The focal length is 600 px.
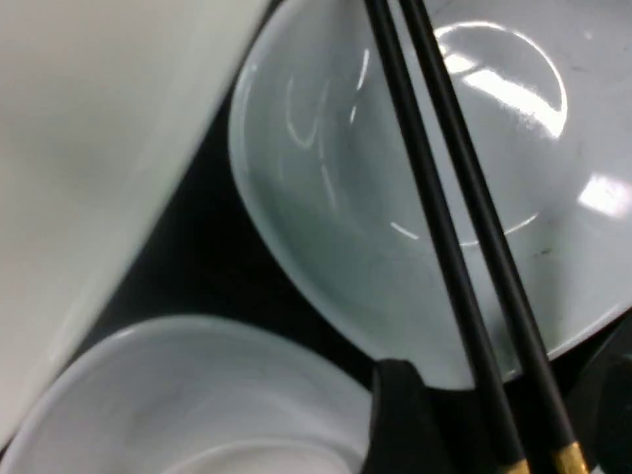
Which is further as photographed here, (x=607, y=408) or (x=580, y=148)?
(x=580, y=148)

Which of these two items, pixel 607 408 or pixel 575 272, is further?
pixel 575 272

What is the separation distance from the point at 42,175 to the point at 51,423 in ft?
0.246

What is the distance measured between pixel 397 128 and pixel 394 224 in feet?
0.093

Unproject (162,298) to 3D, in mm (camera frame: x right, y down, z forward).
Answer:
(-47, 19, 182)

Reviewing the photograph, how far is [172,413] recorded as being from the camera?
0.188 metres

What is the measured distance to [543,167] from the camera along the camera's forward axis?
186 millimetres

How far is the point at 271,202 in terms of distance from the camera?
0.550ft

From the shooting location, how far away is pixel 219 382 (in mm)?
185

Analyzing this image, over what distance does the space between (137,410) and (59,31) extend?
116mm

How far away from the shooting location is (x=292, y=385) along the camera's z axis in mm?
181

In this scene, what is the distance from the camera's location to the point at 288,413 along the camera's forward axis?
0.188m

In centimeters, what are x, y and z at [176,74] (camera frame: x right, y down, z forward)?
(-3.9, -4.6, 16.7)

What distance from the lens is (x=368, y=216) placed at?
18.0 centimetres

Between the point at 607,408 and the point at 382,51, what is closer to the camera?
the point at 607,408

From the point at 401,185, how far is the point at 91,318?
101mm

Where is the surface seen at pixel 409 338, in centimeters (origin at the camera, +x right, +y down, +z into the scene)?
(2.7, 3.0, 17.5)

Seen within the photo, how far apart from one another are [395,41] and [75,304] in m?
0.118

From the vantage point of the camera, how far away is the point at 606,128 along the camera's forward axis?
0.592 ft

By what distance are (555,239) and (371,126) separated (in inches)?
2.58

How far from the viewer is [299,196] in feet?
0.564
